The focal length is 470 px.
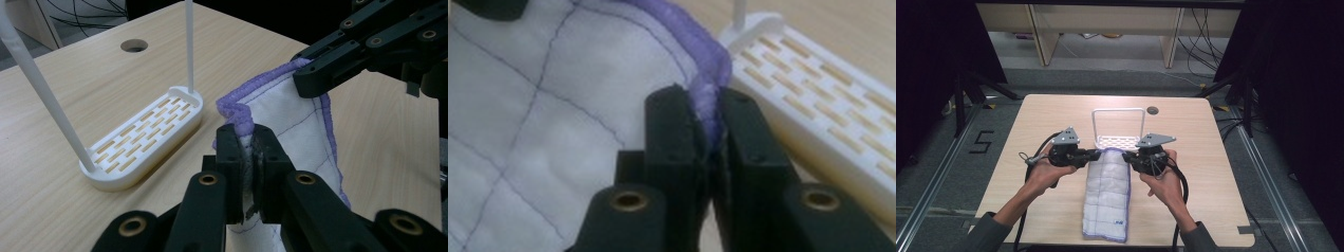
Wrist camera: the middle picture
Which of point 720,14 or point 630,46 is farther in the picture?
point 720,14

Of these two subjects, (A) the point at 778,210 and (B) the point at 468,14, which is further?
(B) the point at 468,14

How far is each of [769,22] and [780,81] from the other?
0.04m

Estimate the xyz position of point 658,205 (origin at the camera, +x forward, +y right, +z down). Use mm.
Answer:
(68, -2, 11)

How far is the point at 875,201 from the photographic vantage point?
0.24 m

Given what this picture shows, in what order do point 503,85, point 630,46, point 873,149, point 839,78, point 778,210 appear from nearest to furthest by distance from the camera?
point 778,210 → point 630,46 → point 503,85 → point 873,149 → point 839,78

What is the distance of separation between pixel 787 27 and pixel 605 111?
0.24 meters

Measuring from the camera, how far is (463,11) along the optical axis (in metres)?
0.14

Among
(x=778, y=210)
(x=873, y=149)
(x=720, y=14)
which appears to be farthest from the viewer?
(x=720, y=14)

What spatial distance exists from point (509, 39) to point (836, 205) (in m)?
0.11

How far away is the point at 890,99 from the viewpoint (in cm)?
27.8

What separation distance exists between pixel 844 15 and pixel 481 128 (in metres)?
0.27

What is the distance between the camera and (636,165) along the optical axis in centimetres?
8.5

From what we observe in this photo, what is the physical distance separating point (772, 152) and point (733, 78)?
0.667ft

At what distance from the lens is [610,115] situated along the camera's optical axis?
13.0 cm

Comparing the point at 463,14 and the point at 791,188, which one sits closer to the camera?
the point at 791,188

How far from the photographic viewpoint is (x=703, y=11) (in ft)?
1.14

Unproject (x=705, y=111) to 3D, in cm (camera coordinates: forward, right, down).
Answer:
(9.9, 0.7, -0.3)

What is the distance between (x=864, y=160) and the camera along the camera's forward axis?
244mm

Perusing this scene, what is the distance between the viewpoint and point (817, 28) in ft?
1.09

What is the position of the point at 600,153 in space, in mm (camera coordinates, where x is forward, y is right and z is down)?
(136, -21, 8)

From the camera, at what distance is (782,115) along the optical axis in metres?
0.27

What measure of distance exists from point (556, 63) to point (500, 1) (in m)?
0.03
